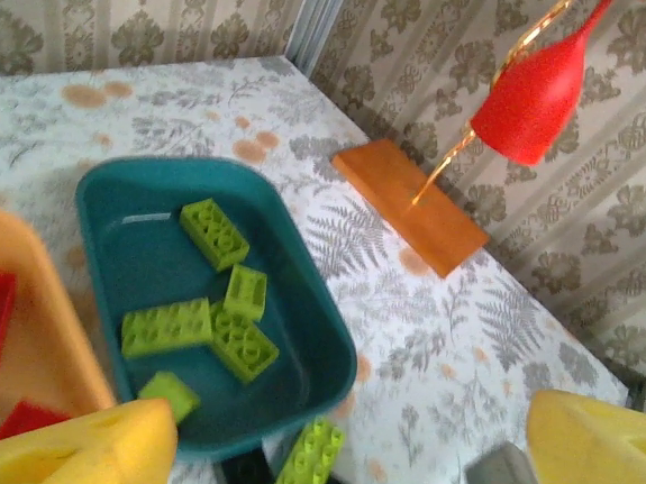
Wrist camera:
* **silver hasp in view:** no
* **jaw tips to the dark teal tub at [125, 248] forward along the approach axis:** 267 mm
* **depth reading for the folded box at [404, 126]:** folded box not found
